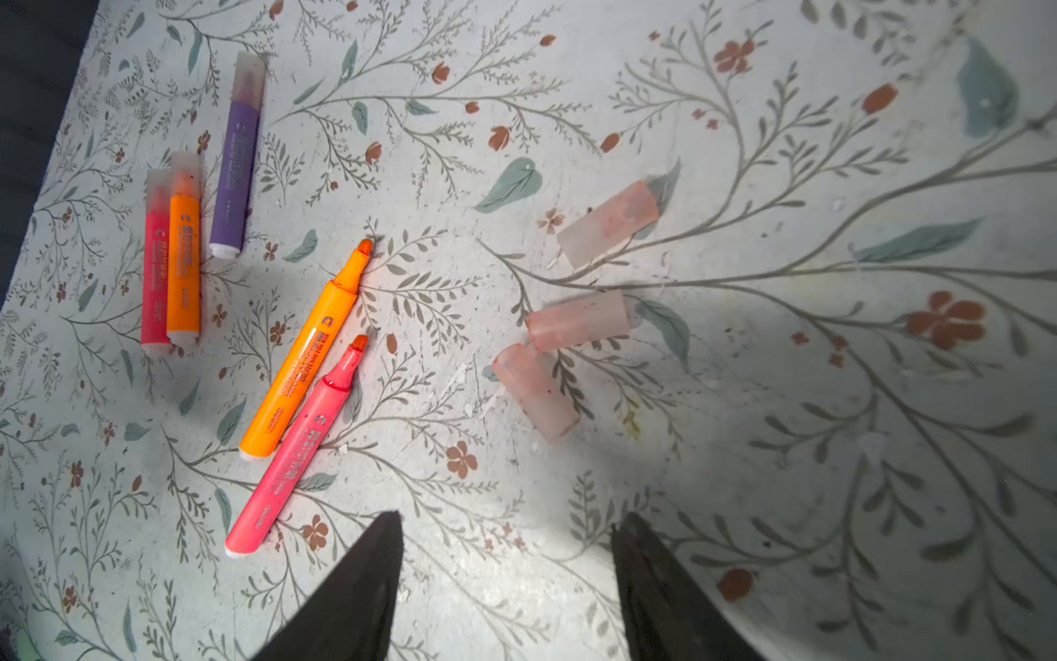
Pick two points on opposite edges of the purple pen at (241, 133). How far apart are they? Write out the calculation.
Real size ≈ 13.4 cm
Edge pixels: (223, 258), (253, 54)
Size in the image = √((253 − 223)² + (258 − 54)²) = 206 px
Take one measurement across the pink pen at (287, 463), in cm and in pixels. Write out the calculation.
Real size ≈ 12.1 cm
Edge pixels: (233, 557), (364, 335)
Size in the image = √((364 − 233)² + (557 − 335)²) = 258 px
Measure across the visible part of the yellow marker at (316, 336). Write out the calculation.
Real size ≈ 12.0 cm
Edge pixels: (250, 460), (368, 240)
Size in the image = √((368 − 250)² + (460 − 240)²) = 250 px
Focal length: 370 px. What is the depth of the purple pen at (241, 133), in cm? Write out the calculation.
Depth = focal length × real size / size in the image = 370 × 13.4 / 206 = 24.1 cm
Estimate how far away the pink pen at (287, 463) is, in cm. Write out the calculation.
Depth = focal length × real size / size in the image = 370 × 12.1 / 258 = 17.4 cm
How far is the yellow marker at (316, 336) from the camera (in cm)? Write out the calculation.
Depth = focal length × real size / size in the image = 370 × 12.0 / 250 = 17.8 cm
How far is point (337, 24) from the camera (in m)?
0.233
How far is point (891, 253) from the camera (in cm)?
11.1
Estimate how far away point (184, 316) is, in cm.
23.3
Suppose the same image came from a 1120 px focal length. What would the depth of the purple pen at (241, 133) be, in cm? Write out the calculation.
Depth = focal length × real size / size in the image = 1120 × 13.4 / 206 = 72.9 cm
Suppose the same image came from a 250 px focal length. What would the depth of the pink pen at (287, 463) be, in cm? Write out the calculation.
Depth = focal length × real size / size in the image = 250 × 12.1 / 258 = 11.7 cm
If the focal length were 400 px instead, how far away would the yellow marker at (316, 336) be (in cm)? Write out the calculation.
Depth = focal length × real size / size in the image = 400 × 12.0 / 250 = 19.2 cm
